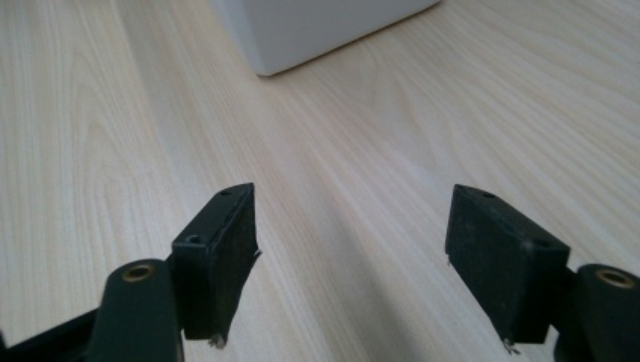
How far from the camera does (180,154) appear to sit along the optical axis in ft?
0.659

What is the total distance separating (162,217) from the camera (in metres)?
0.183

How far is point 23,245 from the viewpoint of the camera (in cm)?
18.3

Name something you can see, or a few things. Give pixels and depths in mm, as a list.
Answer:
- box [317,26]: 200 mm

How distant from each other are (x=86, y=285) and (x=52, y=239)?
3.9cm

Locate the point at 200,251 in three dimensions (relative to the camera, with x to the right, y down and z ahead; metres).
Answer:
(-0.024, 0.014, 0.067)

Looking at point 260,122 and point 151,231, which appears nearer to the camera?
point 151,231

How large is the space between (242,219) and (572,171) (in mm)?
176

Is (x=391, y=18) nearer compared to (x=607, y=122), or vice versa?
(x=607, y=122)

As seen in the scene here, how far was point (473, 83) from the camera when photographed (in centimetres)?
20.5

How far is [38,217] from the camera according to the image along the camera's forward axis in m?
0.190

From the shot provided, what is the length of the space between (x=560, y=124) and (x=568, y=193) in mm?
45

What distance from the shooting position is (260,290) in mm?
159

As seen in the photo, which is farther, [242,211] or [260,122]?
[260,122]

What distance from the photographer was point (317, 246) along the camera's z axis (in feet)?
0.545

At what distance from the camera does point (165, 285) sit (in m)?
0.062

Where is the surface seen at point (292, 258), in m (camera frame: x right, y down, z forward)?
(-0.014, 0.039, 0.165)

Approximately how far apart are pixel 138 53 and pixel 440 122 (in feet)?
0.740
